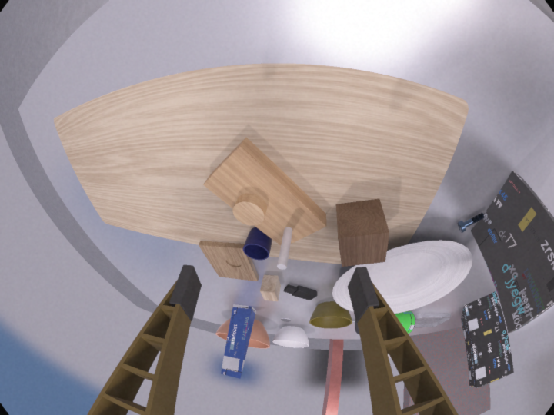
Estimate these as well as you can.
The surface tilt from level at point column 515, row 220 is 90 degrees.
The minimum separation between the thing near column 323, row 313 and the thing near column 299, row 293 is 3.3 centimetres.
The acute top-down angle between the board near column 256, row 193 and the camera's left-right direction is 45 degrees.
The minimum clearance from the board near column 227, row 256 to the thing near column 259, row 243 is 1.8 centimetres.
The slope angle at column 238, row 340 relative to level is 80 degrees.
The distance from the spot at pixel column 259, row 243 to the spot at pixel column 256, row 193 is 6.7 centimetres.
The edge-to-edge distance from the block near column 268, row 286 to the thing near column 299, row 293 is 0.8 centimetres.
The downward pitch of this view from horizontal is 47 degrees.
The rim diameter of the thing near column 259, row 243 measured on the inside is 2.9 centimetres.
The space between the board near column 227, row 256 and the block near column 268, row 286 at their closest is 1.1 centimetres.
